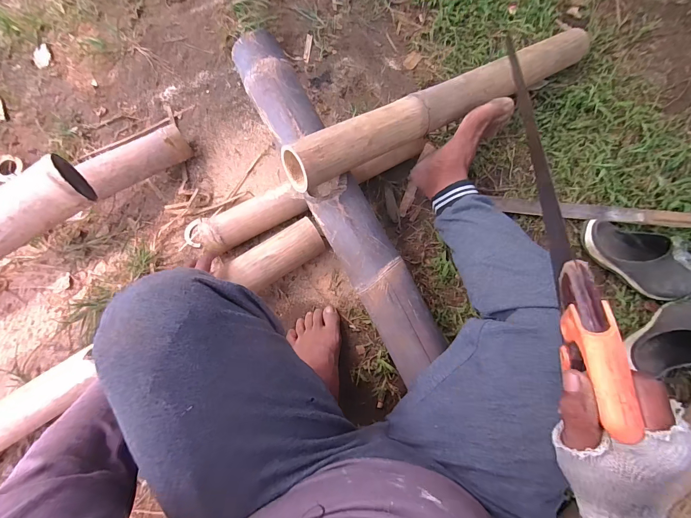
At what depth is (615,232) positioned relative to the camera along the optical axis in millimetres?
722

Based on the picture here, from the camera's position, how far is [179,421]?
26.2 centimetres

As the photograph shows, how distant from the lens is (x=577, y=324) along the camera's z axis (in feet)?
0.910

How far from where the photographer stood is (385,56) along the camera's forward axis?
0.841 metres

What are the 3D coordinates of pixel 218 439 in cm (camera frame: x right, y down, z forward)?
(-10.7, 15.1, 27.5)

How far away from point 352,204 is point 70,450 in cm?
45.6

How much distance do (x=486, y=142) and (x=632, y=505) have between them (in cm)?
68.5

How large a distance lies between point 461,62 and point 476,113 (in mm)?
333

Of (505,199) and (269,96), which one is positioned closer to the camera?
(269,96)

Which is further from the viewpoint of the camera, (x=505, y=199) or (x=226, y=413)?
(x=505, y=199)

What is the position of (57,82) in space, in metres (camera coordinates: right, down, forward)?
(-0.739, -0.452, 0.841)

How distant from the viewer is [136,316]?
0.253 meters

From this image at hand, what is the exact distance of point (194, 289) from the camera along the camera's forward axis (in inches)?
10.97

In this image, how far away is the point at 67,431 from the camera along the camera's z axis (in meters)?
0.306

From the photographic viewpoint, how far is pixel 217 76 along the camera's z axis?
796mm

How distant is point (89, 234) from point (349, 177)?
609mm

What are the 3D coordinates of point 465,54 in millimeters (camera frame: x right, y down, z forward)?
(306, -524, 839)

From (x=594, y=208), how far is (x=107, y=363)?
90.0cm

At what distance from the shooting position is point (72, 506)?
9.52 inches

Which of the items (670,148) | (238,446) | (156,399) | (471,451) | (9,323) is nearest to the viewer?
(156,399)

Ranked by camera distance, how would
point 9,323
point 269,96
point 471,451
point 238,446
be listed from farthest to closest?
point 9,323 > point 269,96 > point 471,451 > point 238,446

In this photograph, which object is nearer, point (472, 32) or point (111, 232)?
point (111, 232)

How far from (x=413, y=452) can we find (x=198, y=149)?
2.427 ft
